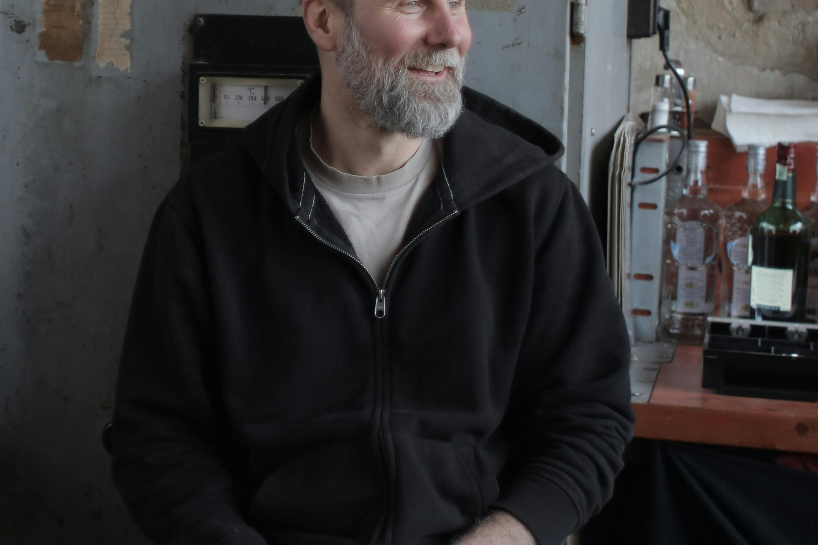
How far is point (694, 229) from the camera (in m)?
2.738
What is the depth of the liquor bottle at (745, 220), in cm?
273.6
